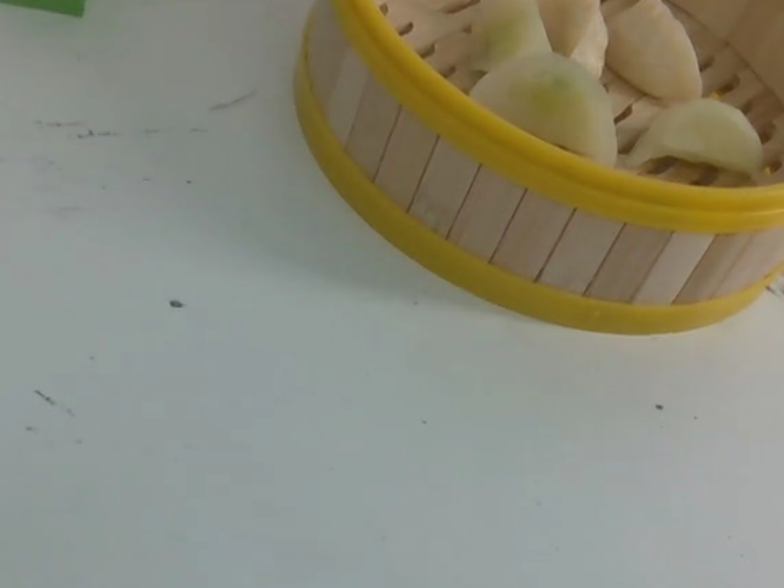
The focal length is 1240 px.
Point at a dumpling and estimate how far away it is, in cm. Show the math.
Pixel: (653, 60)
Opposite edges: (627, 79), (685, 33)
Span in pixels = √((685 - 627)² + (79 - 33)²) = 74 px
Actual span ≈ 3.1 cm
Depth = focal length × actual span / span in pixels = 1240 × 3.1 / 74 = 51.9 cm
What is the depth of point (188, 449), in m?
0.376
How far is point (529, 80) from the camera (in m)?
0.452
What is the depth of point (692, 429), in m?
0.440
